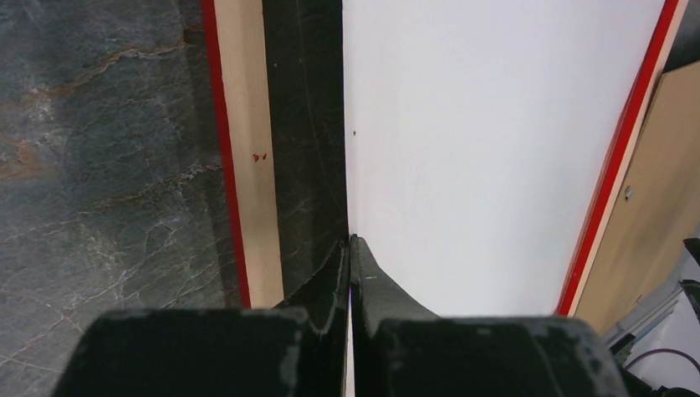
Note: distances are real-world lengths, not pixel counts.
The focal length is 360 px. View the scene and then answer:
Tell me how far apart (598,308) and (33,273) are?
55.8cm

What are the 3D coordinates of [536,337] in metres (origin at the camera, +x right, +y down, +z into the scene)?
(0.017, 0.013, 0.032)

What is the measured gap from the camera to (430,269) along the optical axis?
0.784 feet

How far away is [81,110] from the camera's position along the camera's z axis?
121 millimetres

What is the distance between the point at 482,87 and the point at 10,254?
0.721ft

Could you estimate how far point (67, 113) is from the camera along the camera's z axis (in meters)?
0.119

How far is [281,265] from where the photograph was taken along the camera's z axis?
185mm

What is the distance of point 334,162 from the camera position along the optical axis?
179 mm

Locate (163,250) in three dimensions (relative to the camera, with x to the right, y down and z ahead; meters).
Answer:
(-0.078, 0.022, 0.152)

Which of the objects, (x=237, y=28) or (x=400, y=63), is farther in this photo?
(x=400, y=63)

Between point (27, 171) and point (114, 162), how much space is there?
0.080 ft

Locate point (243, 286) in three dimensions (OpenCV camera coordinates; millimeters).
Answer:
(-50, 42, 173)

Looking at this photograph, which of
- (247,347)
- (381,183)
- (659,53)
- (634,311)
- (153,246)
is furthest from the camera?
(634,311)

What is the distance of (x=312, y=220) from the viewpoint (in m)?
0.185

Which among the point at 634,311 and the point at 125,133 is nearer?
the point at 125,133

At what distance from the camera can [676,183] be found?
0.399 meters

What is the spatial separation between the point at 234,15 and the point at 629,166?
34.5 centimetres

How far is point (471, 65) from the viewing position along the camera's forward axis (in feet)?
0.619

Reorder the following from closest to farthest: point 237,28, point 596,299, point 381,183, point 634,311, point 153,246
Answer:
point 237,28, point 153,246, point 381,183, point 596,299, point 634,311

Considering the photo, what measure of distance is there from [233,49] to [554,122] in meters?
0.220

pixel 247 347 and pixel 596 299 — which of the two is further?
pixel 596 299

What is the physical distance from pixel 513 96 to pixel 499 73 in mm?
22

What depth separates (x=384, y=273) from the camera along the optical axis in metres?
0.103
